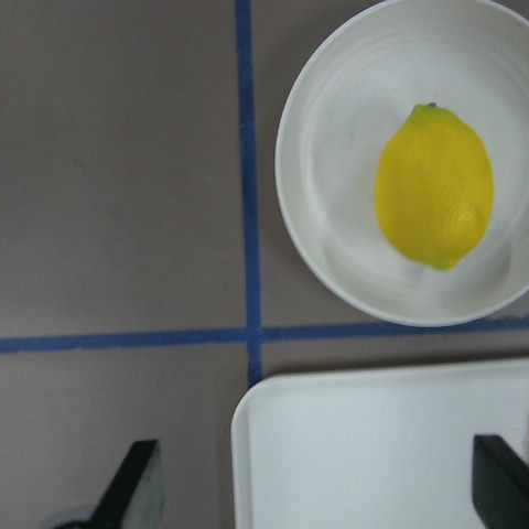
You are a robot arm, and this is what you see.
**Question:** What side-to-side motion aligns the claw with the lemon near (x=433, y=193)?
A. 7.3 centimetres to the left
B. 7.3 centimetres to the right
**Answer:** B

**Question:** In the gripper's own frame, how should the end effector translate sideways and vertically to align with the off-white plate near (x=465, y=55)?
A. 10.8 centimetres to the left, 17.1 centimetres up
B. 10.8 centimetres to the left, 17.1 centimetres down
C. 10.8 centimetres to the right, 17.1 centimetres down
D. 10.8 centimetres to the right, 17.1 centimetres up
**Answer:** D

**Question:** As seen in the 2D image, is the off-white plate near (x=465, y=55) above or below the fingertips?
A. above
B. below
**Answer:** A

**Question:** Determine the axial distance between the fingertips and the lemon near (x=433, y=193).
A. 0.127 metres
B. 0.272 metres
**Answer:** A

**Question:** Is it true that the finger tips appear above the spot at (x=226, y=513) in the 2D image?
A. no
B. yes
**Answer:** B

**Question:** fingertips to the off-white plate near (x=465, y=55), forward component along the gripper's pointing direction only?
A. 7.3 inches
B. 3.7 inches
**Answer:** A

